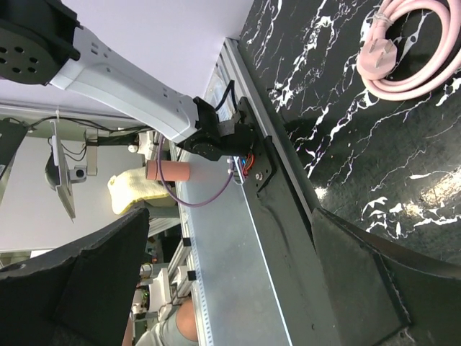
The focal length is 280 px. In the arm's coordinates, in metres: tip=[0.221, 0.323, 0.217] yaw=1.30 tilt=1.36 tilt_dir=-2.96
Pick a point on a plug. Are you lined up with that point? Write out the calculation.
Plug: pixel (377, 60)
Where the gripper would land if lowered vertically: (447, 219)
Error right in the picture: about -0.024 m
Error up in the picture: about 0.156 m
Picture right, in the arm's axes = (cos(yaw), sin(yaw)) = (cos(1.30), sin(1.30)) = (0.267, 0.964)
Picture up, in the arm's axes = (-sin(yaw), cos(yaw)) = (-0.964, 0.267)
Move = error right * picture right + error up * picture up = -0.024 * (0.267, 0.964) + 0.156 * (-0.964, 0.267) = (-0.157, 0.019) m
New position = tip + move = (0.221, 0.323) + (-0.157, 0.019) = (0.064, 0.342) m
Distance to move = sqrt((-0.157)^2 + 0.019^2) = 0.158 m
Lined up (within 0.02 m)? 0.158 >= 0.02, so no
